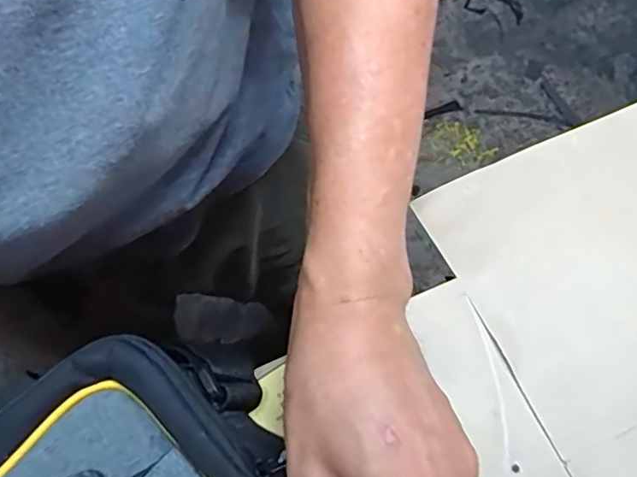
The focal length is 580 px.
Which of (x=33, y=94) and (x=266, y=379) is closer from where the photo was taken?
(x=33, y=94)

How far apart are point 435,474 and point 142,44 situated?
204 mm

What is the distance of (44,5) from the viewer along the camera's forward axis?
219 millimetres

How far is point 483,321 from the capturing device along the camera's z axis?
0.319 meters

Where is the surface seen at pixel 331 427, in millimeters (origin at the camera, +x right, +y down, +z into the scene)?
(5, 72, 216)

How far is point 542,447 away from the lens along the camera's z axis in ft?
0.947

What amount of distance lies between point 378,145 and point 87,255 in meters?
0.222

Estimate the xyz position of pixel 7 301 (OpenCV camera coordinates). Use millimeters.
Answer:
(-233, 48, 450)

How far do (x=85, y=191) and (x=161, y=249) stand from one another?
0.168 m

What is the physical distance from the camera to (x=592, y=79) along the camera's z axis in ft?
4.997

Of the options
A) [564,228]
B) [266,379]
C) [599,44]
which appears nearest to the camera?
[266,379]

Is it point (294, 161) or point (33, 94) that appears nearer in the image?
point (33, 94)

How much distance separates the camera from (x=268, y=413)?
29.9 cm

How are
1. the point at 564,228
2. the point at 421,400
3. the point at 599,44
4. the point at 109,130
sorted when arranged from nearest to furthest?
the point at 421,400, the point at 109,130, the point at 564,228, the point at 599,44

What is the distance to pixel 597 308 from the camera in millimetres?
322

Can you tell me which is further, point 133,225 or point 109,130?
point 133,225

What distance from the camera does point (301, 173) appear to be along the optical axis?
1.699ft

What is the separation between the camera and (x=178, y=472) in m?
0.263

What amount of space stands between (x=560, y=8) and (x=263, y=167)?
1.513m

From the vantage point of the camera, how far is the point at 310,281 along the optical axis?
0.781ft

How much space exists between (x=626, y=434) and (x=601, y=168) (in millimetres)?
167

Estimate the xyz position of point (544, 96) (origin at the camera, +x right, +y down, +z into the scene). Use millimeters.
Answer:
(592, -369, 1488)

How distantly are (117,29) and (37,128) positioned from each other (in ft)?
0.180
